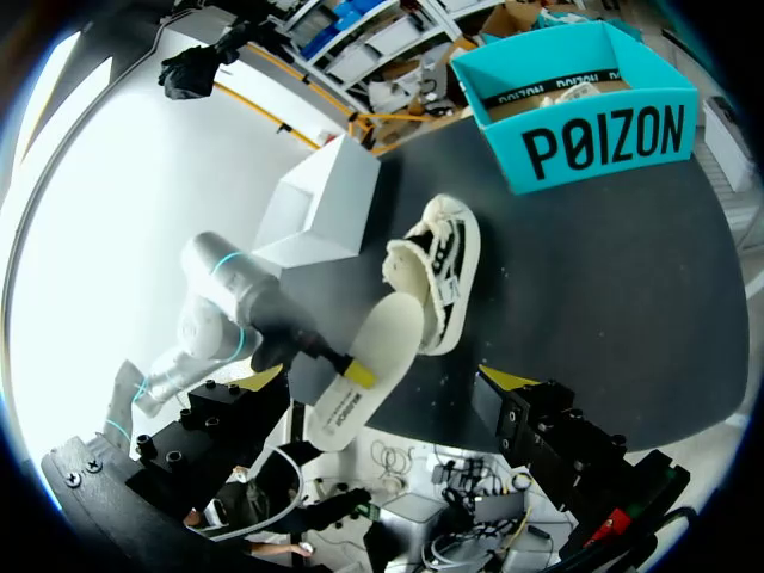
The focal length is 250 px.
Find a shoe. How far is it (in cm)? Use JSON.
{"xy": [431, 265], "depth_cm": 31.6}
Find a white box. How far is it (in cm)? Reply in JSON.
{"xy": [314, 220], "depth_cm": 49.7}
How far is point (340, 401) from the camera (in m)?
0.295
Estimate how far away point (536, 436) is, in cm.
5.3
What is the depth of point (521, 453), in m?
0.060
